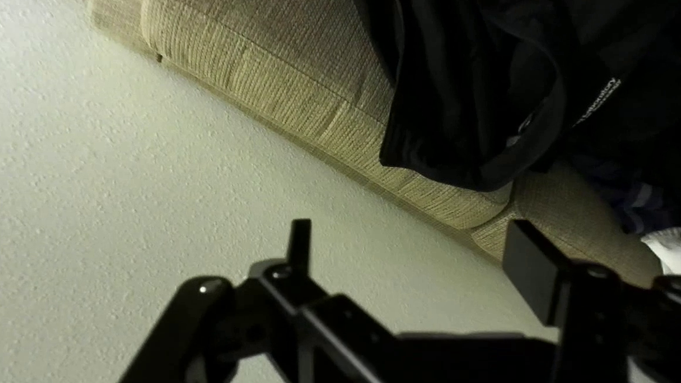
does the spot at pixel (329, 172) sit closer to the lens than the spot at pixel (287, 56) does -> no
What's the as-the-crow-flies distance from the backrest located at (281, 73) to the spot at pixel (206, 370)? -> Estimated: 0.474 m.
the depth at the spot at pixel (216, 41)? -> Somewhere near 0.517 m.
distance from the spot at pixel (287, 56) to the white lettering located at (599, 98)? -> Close to 0.369 m.
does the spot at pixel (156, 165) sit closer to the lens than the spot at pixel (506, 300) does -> yes
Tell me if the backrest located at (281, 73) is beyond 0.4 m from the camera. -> yes
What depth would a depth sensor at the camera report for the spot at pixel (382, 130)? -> Approximately 0.564 m.
